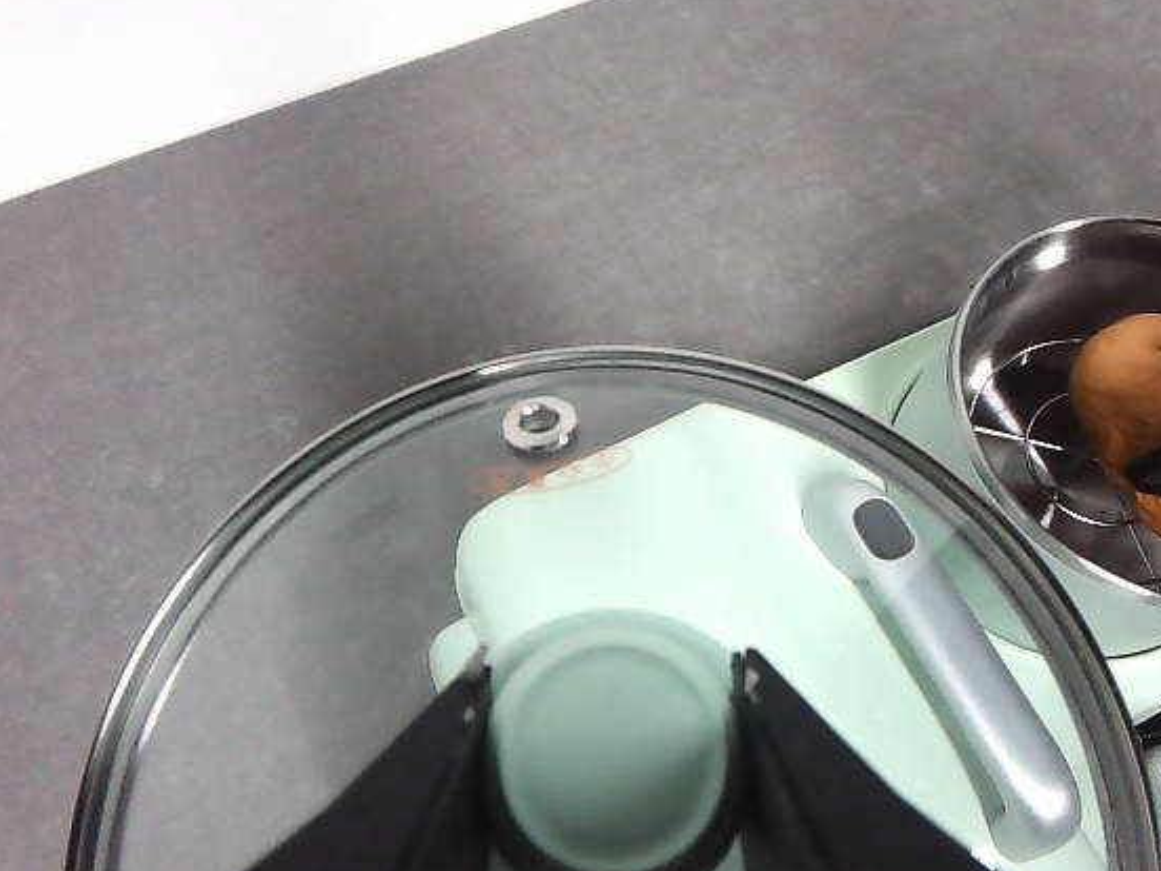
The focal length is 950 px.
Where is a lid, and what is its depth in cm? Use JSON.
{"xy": [600, 522], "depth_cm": 26.5}
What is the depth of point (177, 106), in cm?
53.9
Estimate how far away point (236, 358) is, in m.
0.502
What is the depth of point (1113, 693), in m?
0.149
